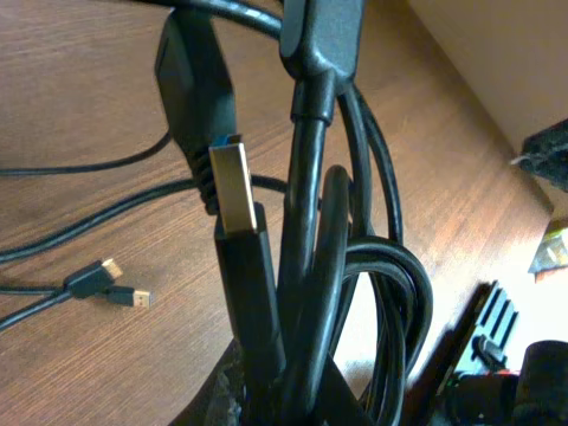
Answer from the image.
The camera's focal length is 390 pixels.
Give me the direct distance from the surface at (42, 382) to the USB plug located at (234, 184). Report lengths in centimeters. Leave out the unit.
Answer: 27.0
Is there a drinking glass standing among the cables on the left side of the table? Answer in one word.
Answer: No
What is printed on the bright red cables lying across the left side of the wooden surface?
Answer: The cables on the left side of the wooden surface are black, not bright red, and no printing can be made out on them.
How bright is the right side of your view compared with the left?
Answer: The right side is brighter, with a washed-out glare on the surface.
